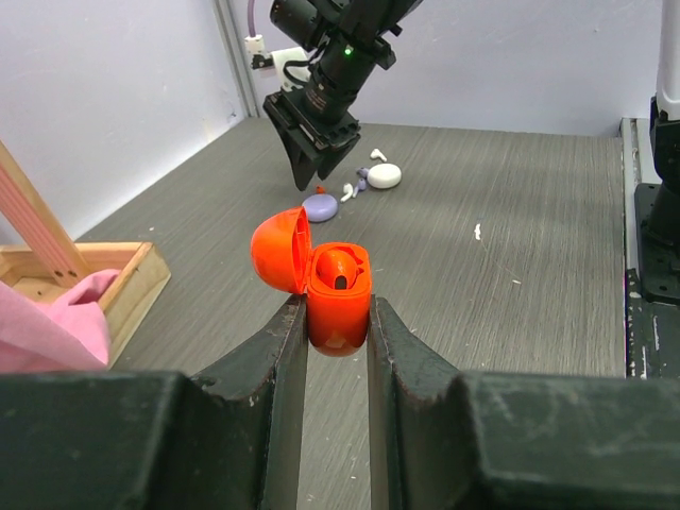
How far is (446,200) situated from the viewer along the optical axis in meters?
0.56

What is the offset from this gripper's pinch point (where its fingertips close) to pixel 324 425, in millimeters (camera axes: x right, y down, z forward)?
(-10, 121, 188)

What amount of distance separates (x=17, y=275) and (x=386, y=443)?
636mm

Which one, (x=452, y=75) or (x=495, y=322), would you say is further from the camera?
(x=452, y=75)

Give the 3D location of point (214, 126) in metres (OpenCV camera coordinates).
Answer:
(-0.263, -0.271, 0.867)

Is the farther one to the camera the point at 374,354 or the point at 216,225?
the point at 216,225

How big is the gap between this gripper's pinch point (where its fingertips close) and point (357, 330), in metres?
0.02

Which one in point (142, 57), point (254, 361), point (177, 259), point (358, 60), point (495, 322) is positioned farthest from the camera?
point (142, 57)

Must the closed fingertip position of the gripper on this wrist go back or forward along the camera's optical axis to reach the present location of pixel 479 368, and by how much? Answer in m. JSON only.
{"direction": "forward", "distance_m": 0.207}

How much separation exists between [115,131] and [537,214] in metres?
0.65

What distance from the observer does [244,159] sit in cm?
74.4

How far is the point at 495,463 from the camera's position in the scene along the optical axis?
1.38 inches

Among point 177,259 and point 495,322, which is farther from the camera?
point 177,259

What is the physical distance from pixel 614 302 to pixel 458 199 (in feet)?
0.75

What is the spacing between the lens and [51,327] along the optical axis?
0.945 ft

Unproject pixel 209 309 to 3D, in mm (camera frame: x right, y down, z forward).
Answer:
(-144, 59, 461)

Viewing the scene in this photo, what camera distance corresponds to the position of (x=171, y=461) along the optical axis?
0.123 ft

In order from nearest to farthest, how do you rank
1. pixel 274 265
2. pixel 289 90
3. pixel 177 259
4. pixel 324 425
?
pixel 274 265 < pixel 324 425 < pixel 289 90 < pixel 177 259

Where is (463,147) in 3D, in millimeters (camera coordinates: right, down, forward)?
(198, -175, 665)

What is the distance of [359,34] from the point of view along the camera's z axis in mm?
399

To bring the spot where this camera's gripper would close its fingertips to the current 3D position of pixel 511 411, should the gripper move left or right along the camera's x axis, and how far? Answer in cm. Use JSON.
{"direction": "right", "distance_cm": 1.6}

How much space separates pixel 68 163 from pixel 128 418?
2.383ft

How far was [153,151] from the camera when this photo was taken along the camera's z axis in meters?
0.75

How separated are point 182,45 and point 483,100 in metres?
0.56

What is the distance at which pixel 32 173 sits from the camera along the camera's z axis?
58.2cm

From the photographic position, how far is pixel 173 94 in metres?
0.77

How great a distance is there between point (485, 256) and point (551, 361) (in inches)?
5.65
